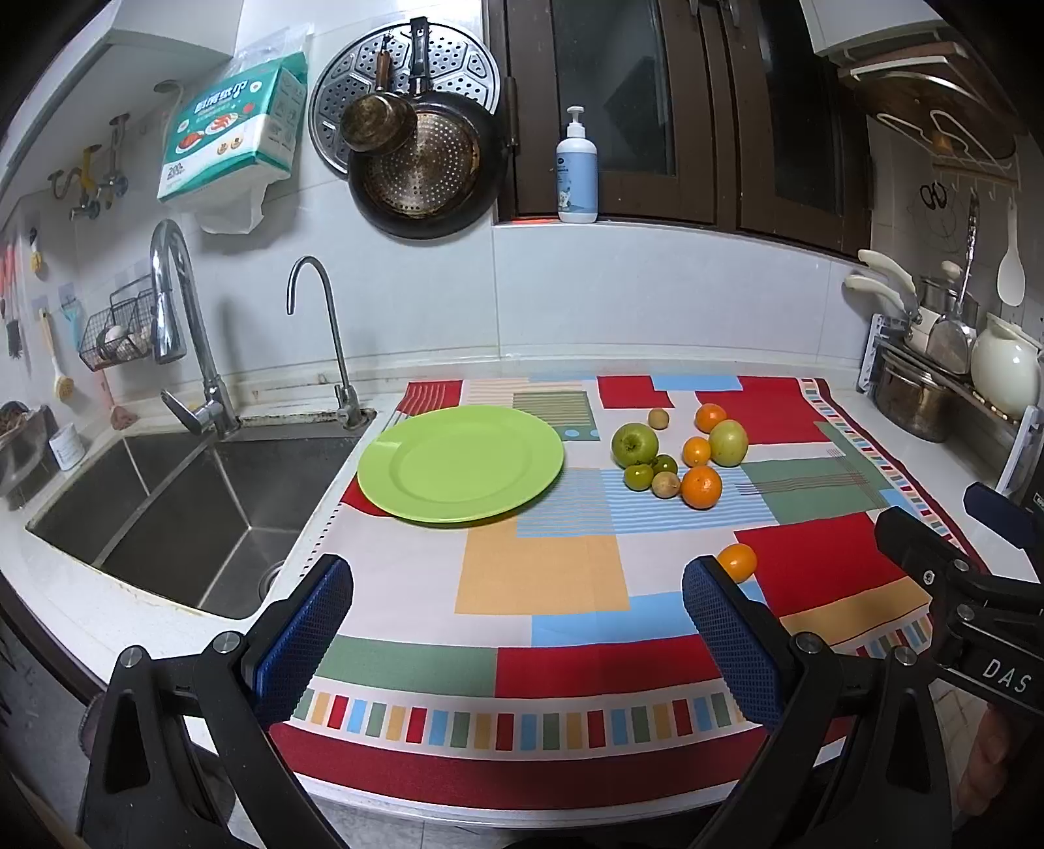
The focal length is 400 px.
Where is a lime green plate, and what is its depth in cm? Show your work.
Position in the image: (455, 464)
Opposite edges: (358, 480), (562, 448)
Apparent size = √((562 - 358)² + (480 - 448)²) = 206 px
Actual size ≈ 21.8 cm
Distance from the camera = focal length · actual size / apparent size = 400 · 21.8 / 206 = 42.3 cm
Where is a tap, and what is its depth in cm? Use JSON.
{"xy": [350, 414], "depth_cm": 54.5}
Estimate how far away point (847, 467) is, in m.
0.390
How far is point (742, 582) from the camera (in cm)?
27.4
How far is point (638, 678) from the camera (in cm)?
21.9
